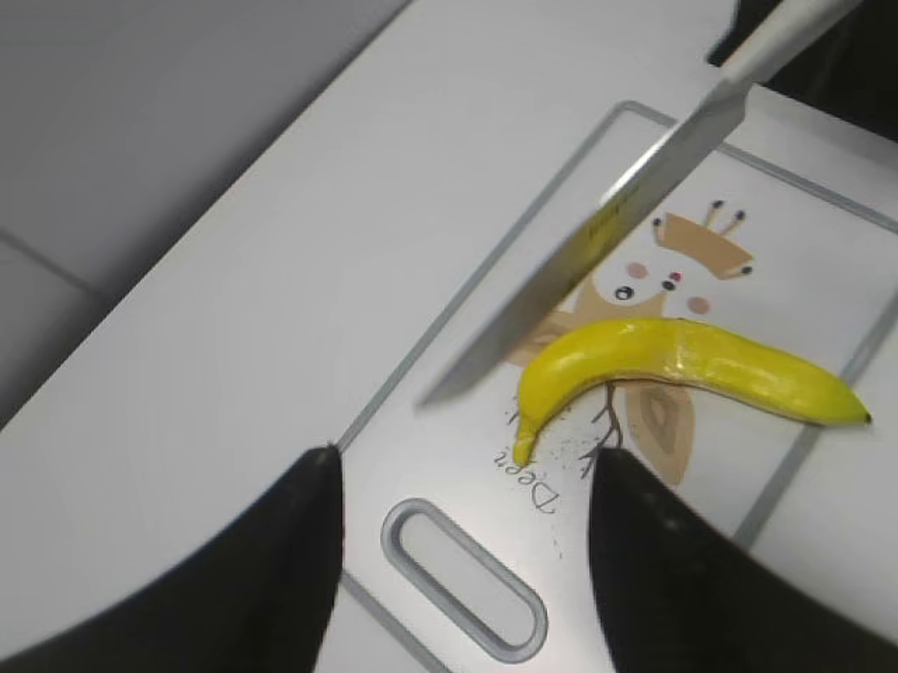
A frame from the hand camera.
How far does the hand have to reach forward to get level with the banana? Measure in meters. No need to be exact.
0.25 m
Is the banana found on the right side of the jaws from the camera's view?
yes
